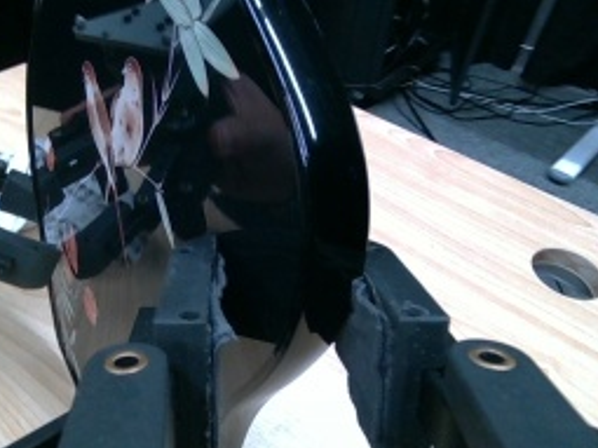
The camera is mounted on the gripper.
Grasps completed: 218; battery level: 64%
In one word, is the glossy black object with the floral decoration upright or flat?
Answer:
Upright
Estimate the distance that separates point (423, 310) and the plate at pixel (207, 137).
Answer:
About 5.4 centimetres.
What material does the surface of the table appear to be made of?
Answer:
The surface of the table appears to be made of light-coloured wood.
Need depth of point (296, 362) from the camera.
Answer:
About 9.5 centimetres.
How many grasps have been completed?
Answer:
A total of 218 grasps have been completed.
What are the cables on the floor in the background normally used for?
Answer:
Cables are normally used for carrying electrical power or data between devices.
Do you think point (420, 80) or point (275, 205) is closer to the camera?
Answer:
Point (275, 205).
